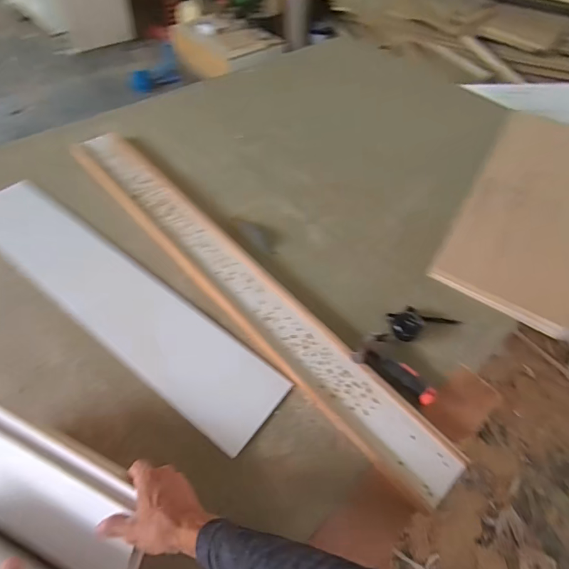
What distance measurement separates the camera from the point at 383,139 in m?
1.194

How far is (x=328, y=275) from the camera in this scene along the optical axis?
845mm

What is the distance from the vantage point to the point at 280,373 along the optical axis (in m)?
0.689

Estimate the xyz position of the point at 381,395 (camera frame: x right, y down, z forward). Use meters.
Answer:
(0.169, 0.193, 0.663)

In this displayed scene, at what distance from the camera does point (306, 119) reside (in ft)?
4.098

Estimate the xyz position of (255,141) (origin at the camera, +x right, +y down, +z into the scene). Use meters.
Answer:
(-0.084, -0.424, 1.124)

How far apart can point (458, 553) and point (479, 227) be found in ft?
3.285

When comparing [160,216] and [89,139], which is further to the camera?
[89,139]

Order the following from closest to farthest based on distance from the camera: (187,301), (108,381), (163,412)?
(163,412) < (108,381) < (187,301)

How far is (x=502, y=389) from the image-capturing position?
4.910 feet

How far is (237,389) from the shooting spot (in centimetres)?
65.0

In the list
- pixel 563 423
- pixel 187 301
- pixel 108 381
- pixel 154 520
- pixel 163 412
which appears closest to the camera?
pixel 154 520

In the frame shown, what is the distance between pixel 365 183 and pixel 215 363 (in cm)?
63.5

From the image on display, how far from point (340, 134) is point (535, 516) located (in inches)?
55.02

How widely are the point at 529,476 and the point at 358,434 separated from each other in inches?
43.86

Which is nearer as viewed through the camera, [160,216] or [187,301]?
[187,301]

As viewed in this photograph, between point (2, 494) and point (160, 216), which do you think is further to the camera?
point (160, 216)

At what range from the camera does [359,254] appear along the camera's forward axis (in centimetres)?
89.5

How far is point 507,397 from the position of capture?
1.486m

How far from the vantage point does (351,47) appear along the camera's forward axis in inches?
71.01

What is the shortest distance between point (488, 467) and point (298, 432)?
107.6cm

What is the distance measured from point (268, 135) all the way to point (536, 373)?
4.506ft

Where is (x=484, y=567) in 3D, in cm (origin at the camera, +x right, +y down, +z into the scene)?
(61.1, 86.4, 115.9)
